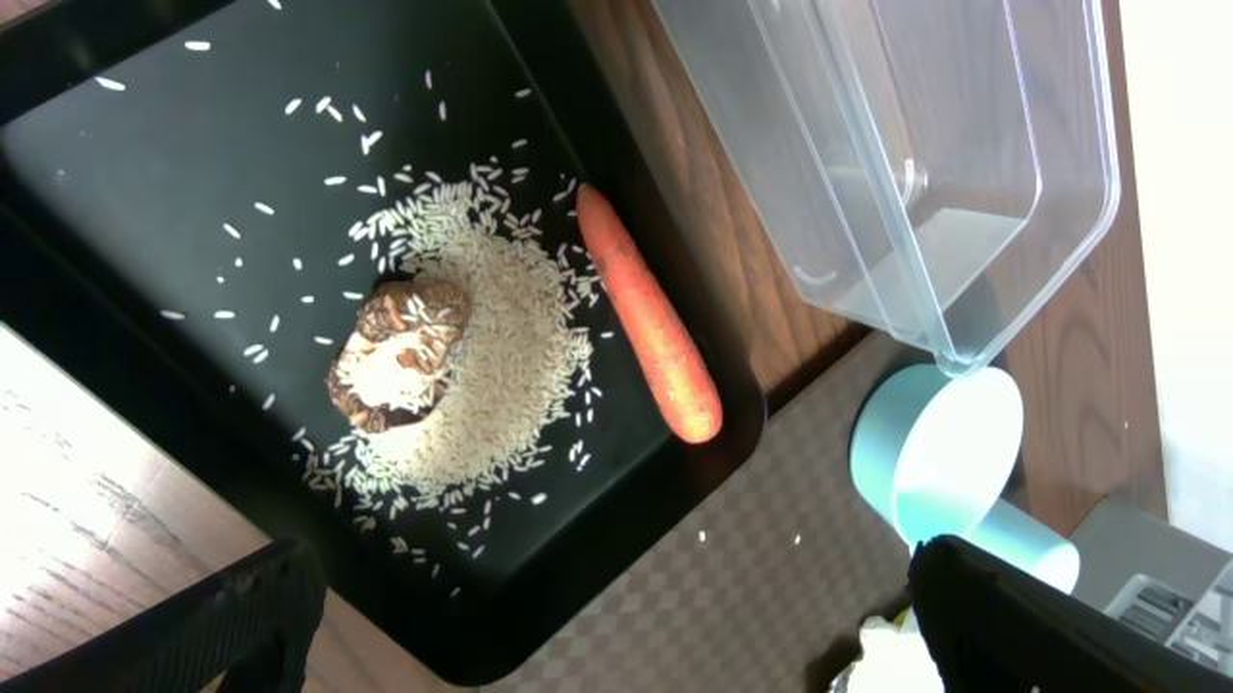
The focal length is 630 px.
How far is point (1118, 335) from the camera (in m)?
0.534
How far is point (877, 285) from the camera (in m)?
0.272
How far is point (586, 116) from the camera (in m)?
0.244
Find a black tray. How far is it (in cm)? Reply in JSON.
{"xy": [147, 162], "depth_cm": 19.8}
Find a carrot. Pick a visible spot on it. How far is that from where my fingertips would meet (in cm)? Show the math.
Where the fingertips would meet: at (615, 568), depth ≈ 9.5 cm
Carrot: at (669, 359), depth ≈ 28.7 cm
Ahead = object depth - fingertip depth = 28.7 - 9.5 = 19.2 cm
Right of the fingertips ≈ 2.3 cm
Down from the fingertips ≈ -2.8 cm
Total distance = √(ahead² + right² + down²) = √(19.2² + 2.3² + (-2.8)²) = 19.5 cm
